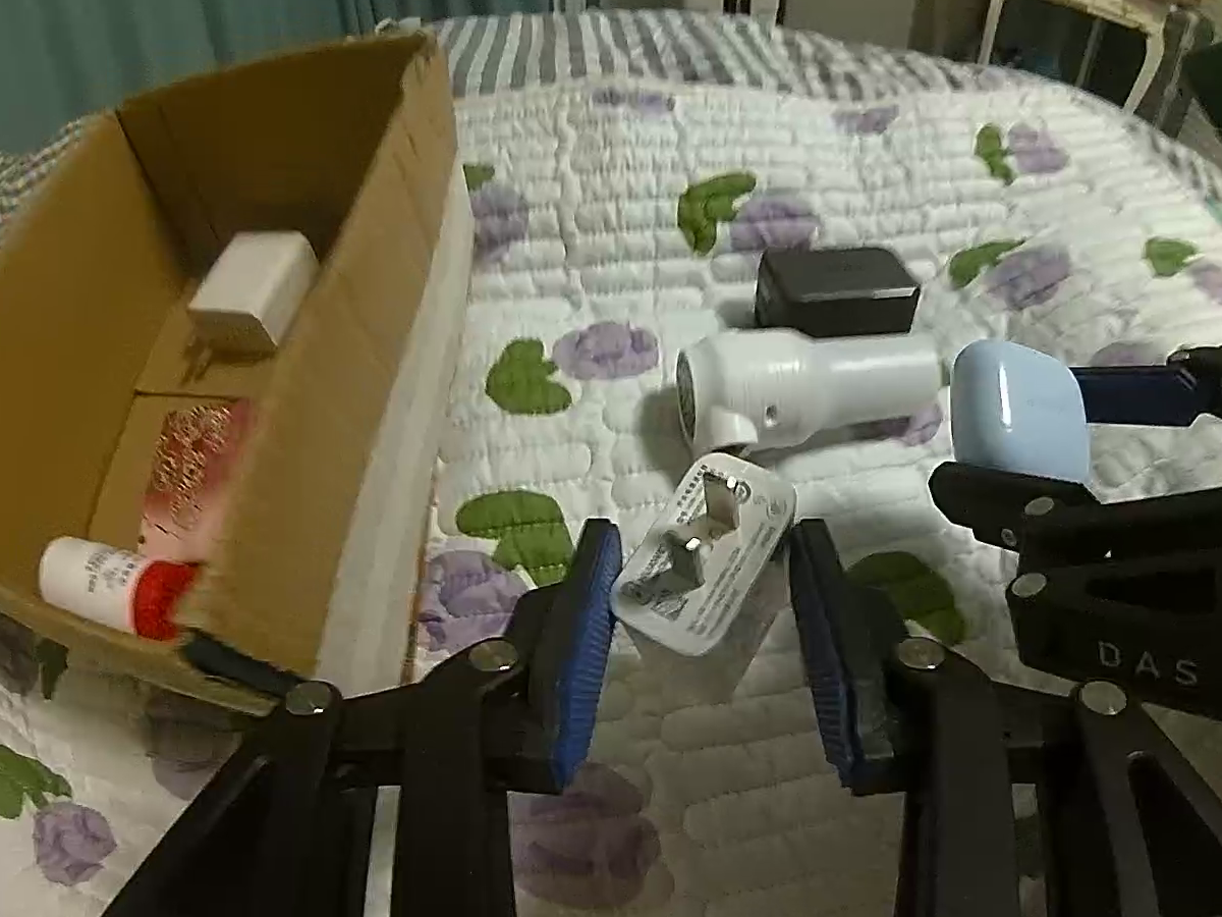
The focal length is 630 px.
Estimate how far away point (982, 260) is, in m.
0.30
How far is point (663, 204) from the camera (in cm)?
29.3
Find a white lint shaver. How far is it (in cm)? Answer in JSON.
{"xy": [797, 388], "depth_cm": 21.4}
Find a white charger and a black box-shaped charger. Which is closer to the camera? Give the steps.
White charger: pixel (252, 286), depth: about 21.4 cm
Black box-shaped charger: pixel (833, 289), depth: about 25.6 cm
Depths: 21.4 < 25.6
Closer to the camera: white charger
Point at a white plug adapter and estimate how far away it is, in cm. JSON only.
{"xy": [707, 556], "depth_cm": 11.2}
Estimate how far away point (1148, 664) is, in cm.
7.9
